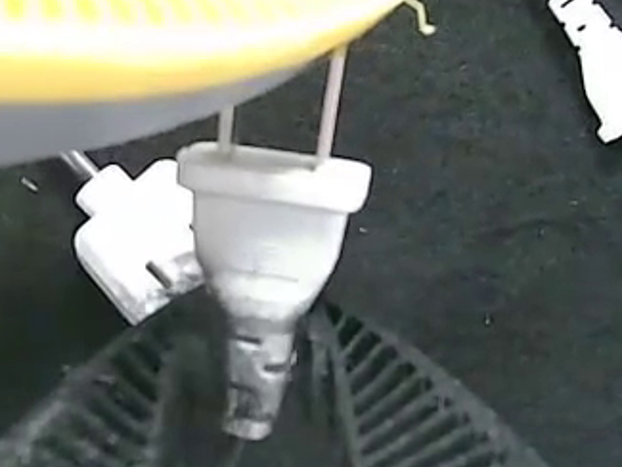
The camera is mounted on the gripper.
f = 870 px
Operator: Range to the spot at (481, 196)?
Robot: 8.1 inches
Operator: distance camera the spot at (4, 232)
Robot: 7.2 inches
Operator: Would you say the spot at (479, 192) or the spot at (312, 48) is farther from the camera?
Robot: the spot at (479, 192)
Operator: Would you say the spot at (190, 351) or the spot at (599, 2) is farther from the camera?
Robot: the spot at (599, 2)
Operator: distance camera the spot at (370, 454)
Robot: 3.8 inches
Operator: How far is it from the spot at (479, 192) over to the spot at (4, 232)?
Robot: 4.2 inches
